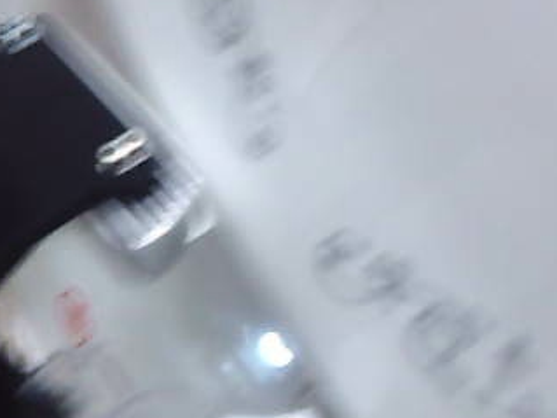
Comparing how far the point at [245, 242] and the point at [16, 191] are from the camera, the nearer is the point at [16, 191].
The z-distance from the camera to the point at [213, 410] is 30 cm.
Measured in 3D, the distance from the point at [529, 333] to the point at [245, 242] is 8 cm.
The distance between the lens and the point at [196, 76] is 20 cm.
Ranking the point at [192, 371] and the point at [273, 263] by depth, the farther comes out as the point at [192, 371].
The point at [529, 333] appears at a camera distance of 15 cm.
